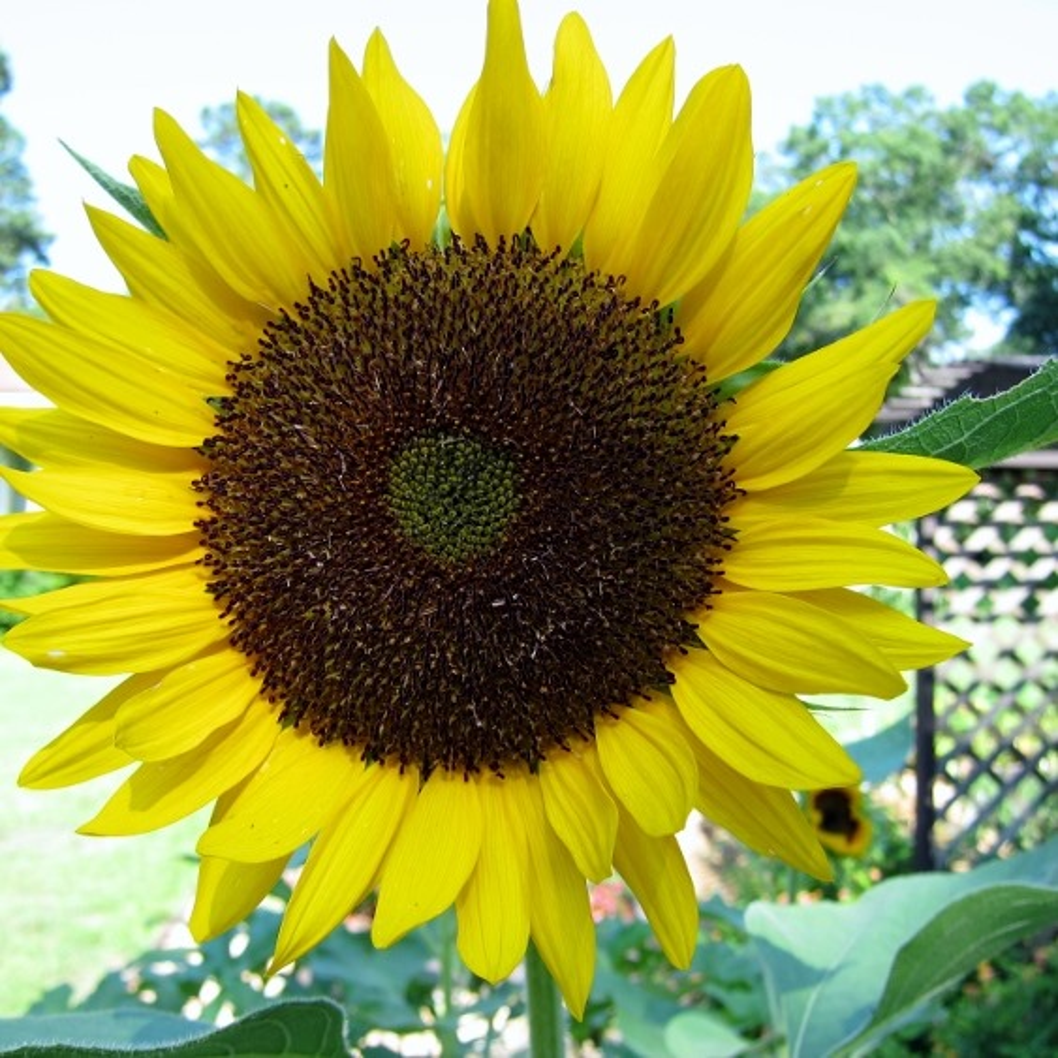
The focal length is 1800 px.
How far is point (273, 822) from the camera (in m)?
0.43
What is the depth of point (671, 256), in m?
0.43
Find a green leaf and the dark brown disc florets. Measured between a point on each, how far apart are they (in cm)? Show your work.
Green leaf: at (121, 192), depth ~ 43.6 cm
Dark brown disc florets: at (465, 504), depth ~ 45.3 cm
Offset in the image plane ~ 11.2 cm
Depth offset = 45.3 - 43.6 = 1.7 cm
Total distance = sqrt(offset in the image plane**2 + depth offset**2) = sqrt(11.2**2 + 1.7**2) = 11.3 cm
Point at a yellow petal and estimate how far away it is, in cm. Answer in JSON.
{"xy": [863, 489], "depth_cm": 41.5}
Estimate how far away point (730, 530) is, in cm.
43.5
